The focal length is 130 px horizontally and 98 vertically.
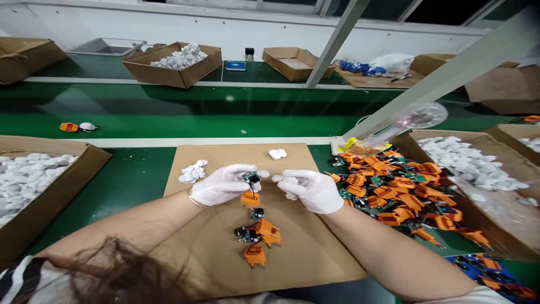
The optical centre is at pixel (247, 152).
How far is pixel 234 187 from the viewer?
22.8 cm

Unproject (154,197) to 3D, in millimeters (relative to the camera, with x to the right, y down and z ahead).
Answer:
(-210, 134, 303)

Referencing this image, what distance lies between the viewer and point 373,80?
29.85 inches

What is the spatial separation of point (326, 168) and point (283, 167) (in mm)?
119

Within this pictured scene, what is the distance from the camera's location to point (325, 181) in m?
0.24

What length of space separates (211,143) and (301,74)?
2.054ft

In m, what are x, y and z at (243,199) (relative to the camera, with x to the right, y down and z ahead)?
(-0.005, 0.109, 0.235)

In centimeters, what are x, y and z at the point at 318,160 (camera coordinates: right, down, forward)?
(20.7, 2.9, 38.7)

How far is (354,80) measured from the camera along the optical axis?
734mm

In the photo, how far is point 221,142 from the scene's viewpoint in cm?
40.9

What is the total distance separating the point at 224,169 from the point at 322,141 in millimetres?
346

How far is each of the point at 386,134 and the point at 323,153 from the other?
0.472ft

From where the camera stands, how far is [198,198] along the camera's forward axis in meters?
0.24

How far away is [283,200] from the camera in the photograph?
30.3cm

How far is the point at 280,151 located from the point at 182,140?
0.29 metres

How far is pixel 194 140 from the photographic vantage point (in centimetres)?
39.9

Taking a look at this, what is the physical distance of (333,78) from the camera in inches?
28.69
